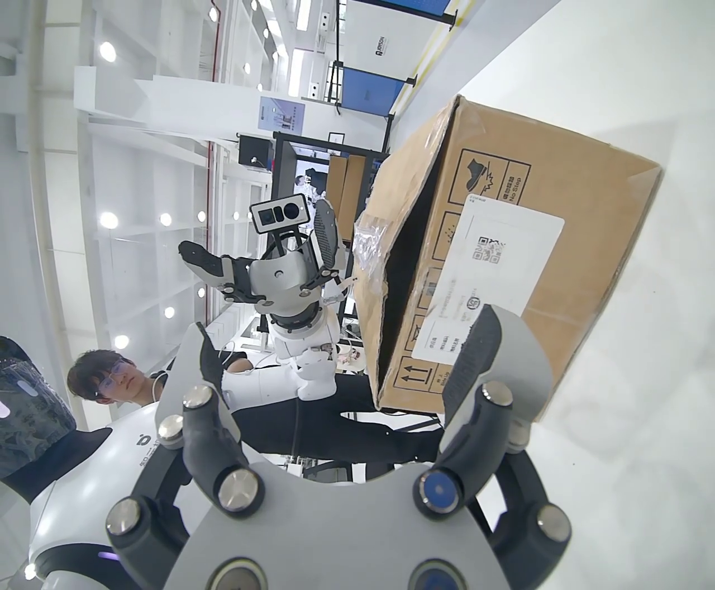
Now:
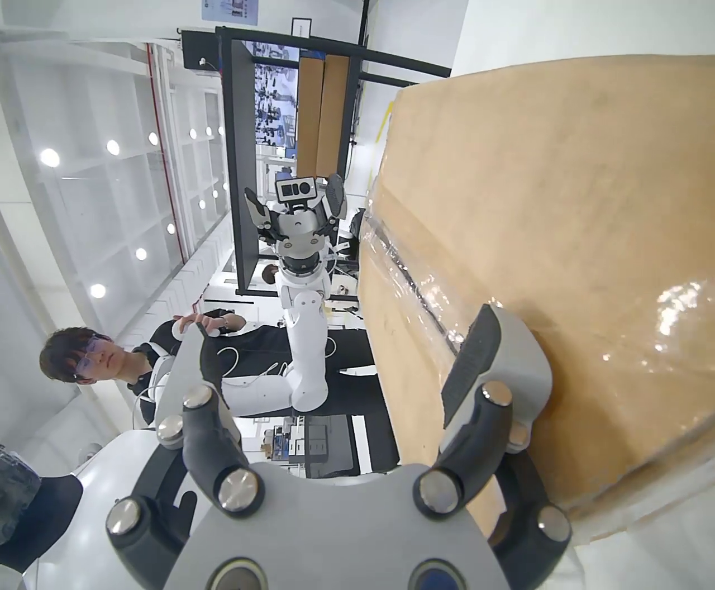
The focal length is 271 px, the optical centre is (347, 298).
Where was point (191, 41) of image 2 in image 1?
[246, 144]
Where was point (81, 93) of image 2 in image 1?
[150, 174]
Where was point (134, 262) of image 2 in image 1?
[162, 319]
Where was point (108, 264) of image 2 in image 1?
[137, 319]
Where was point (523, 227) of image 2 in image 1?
[401, 192]
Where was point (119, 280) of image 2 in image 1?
[144, 334]
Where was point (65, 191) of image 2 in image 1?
[117, 250]
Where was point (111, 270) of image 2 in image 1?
[139, 323]
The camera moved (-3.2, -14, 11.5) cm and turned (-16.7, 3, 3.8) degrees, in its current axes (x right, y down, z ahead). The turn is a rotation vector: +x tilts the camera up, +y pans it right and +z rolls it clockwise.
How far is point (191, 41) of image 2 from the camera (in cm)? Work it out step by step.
Same point in image 1: (246, 144)
Lens distortion: too large to triangulate
Depth ~ 311.9 cm
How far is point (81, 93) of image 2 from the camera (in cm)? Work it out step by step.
Same point in image 1: (150, 174)
Lens distortion: too large to triangulate
Depth ~ 302.1 cm
